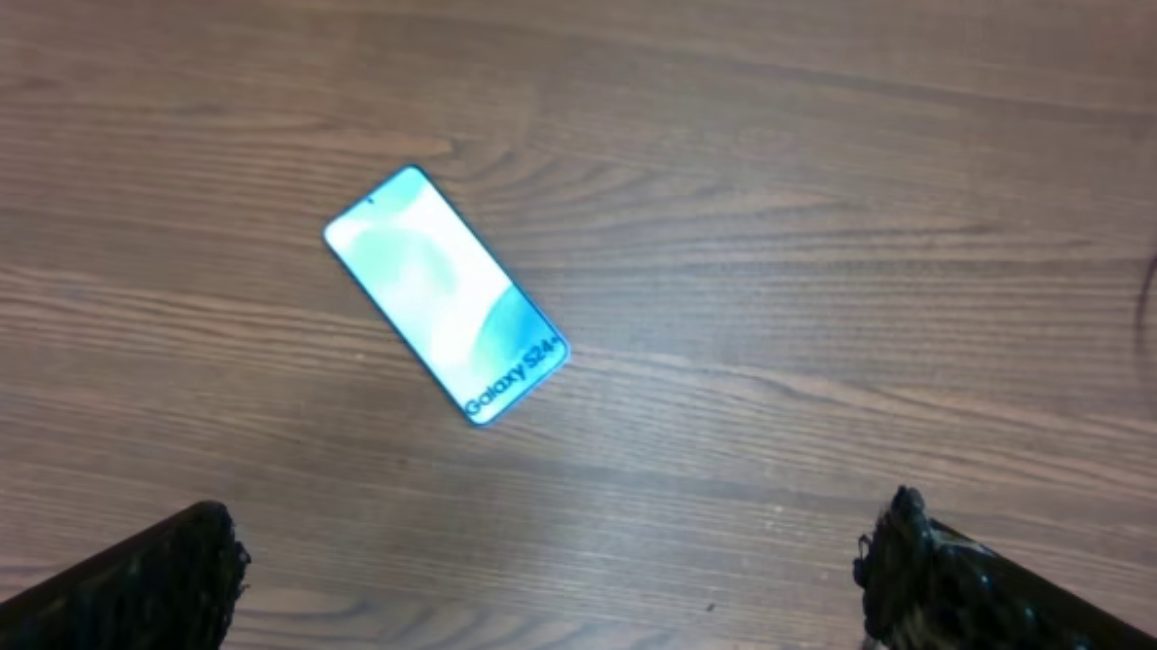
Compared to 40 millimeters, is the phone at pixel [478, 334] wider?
yes
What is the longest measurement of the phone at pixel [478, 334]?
157 millimeters
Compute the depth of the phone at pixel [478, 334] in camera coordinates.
406 millimeters
